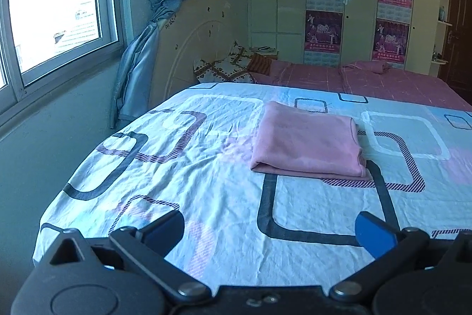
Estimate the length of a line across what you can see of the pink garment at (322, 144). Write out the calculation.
Actual span: about 20.8 cm
Edges: (256, 135), (362, 150)
Span in pixels = sqrt((362 - 256)^2 + (150 - 135)^2) = 107 px
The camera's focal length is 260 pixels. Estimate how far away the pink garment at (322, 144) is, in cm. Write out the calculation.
Distance = focal length * actual span / span in pixels = 260 * 20.8 / 107 = 50.5 cm
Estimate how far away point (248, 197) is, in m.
0.43
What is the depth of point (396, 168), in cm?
49.4
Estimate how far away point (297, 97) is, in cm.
91.3
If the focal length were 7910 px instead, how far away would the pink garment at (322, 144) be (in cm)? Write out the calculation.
Distance = focal length * actual span / span in pixels = 7910 * 20.8 / 107 = 1537.6 cm
